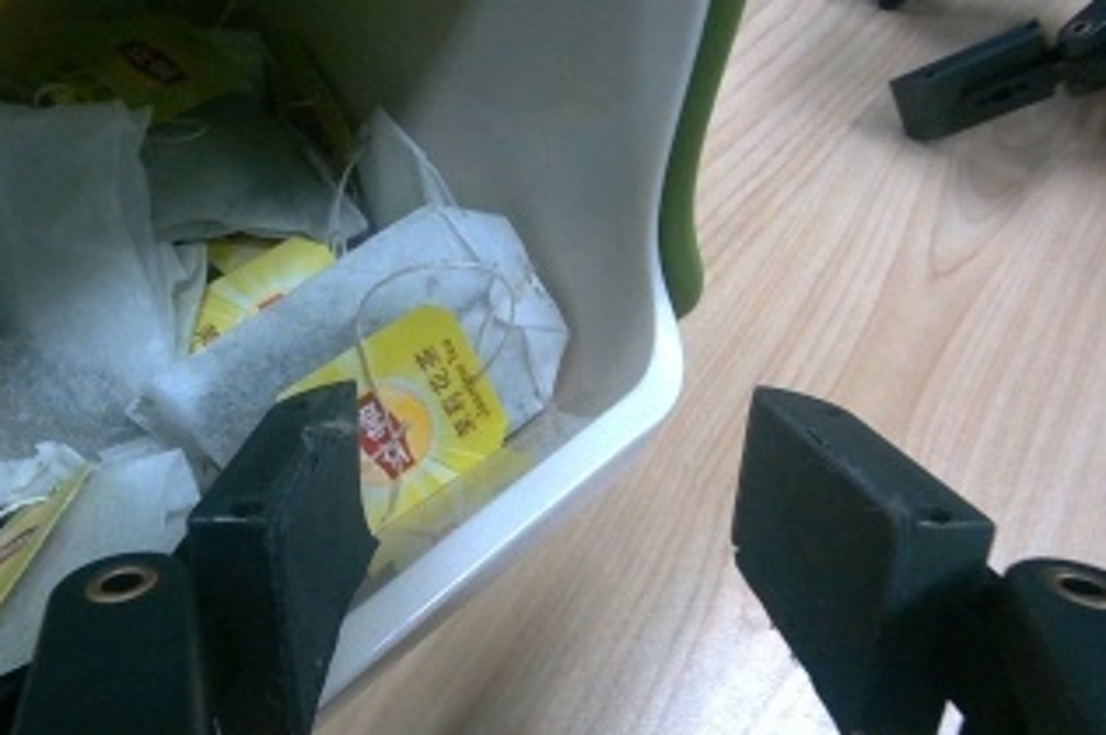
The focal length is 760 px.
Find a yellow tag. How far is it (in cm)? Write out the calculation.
Location: (435, 421)
Edges: (364, 347), (450, 479)
Size in the image = √((450 - 364)² + (479 - 347)²) = 158 px
True size ≈ 2.5 cm
Distance from the camera = focal length · true size / size in the image = 760 · 2.5 / 158 = 12.0 cm
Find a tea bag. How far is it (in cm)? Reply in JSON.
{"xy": [1, 187], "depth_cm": 10.4}
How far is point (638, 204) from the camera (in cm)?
10.6
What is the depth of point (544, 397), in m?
0.128
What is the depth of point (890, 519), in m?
0.071
